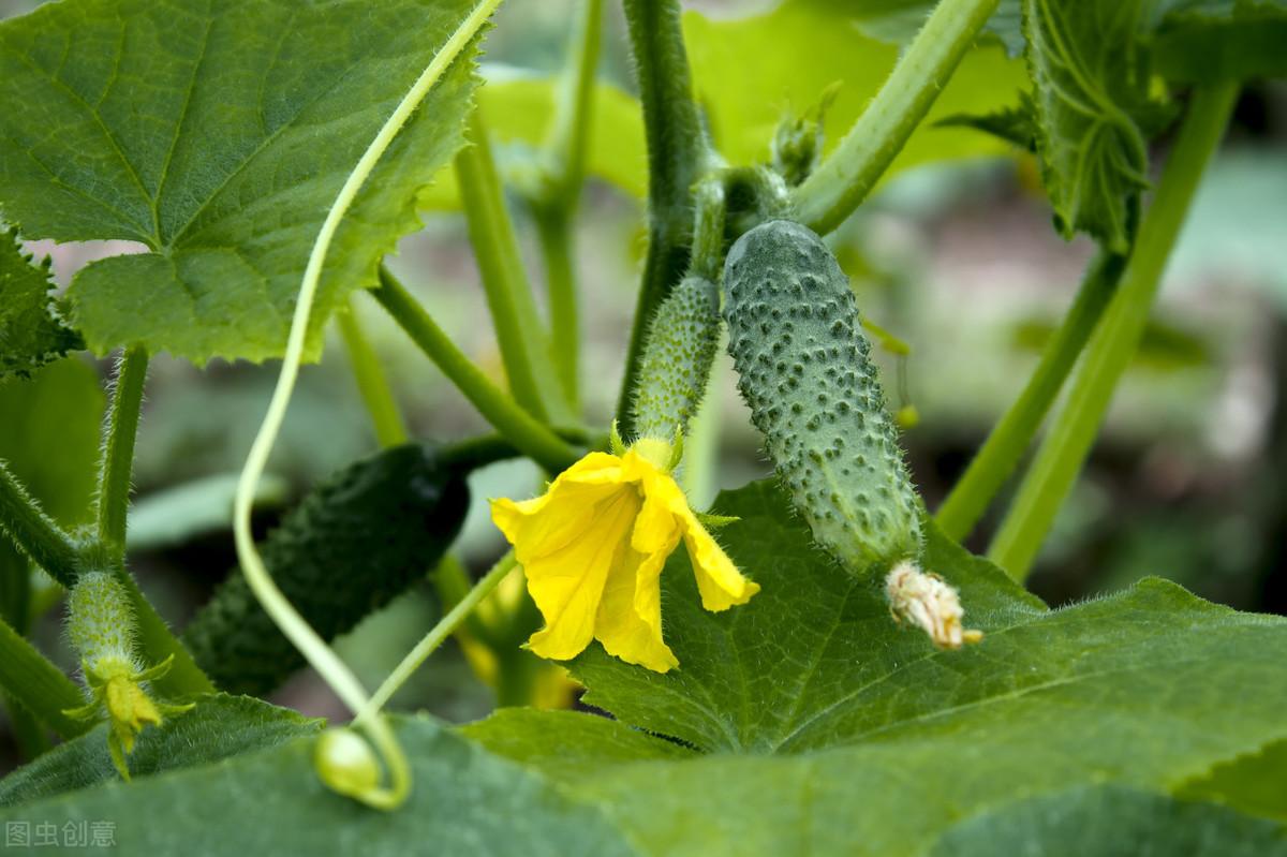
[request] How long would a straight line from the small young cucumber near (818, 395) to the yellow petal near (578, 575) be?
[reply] My estimate is 0.055 m.
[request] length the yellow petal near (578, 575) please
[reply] That's around 0.034 m.
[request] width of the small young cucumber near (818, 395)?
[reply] The small young cucumber near (818, 395): about 0.023 m.
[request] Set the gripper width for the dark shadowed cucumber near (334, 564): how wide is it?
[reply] 0.030 m or so.
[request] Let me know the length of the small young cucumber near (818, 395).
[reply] It comes to about 0.065 m.
